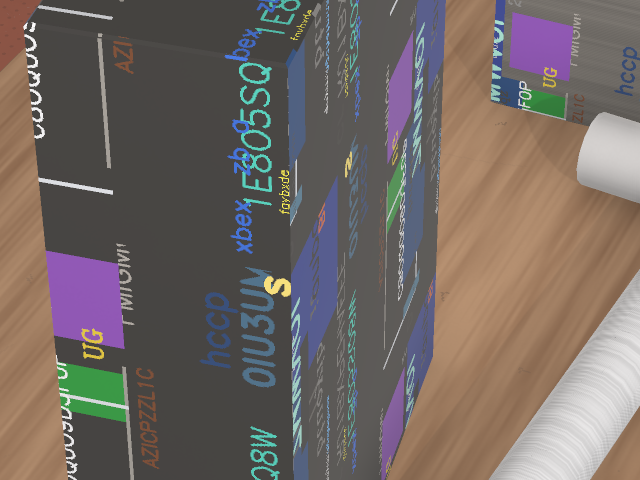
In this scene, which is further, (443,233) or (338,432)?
(443,233)

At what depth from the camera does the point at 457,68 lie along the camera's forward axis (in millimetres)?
897

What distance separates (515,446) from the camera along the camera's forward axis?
705 mm

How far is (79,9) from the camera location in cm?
53.0

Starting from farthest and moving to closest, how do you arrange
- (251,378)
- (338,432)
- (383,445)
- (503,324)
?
(503,324) > (383,445) > (338,432) > (251,378)

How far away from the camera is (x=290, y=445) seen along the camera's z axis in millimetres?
585

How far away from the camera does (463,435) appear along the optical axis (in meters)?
0.739

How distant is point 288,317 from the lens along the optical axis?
55.8 centimetres

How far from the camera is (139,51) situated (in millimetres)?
522

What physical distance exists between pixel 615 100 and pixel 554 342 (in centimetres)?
12.1

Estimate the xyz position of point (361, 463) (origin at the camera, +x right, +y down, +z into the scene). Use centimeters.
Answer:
(1.2, 6.4, 67.7)

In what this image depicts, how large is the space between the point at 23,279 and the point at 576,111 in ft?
0.704

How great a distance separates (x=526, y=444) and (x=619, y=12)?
197 millimetres

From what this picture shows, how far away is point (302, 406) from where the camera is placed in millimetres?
587

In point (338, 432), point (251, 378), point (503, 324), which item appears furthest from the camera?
point (503, 324)

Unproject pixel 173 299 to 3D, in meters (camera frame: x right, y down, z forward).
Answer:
(-0.035, 0.014, 0.565)

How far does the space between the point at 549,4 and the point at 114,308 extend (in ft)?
1.038

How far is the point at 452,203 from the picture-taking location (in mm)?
831

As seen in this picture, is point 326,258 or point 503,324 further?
point 503,324

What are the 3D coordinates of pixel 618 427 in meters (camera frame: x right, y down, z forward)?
(0.091, 0.057, 0.720)

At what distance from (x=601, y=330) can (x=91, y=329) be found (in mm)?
219

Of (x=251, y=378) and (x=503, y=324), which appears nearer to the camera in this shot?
(x=251, y=378)

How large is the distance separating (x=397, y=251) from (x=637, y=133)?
174 mm
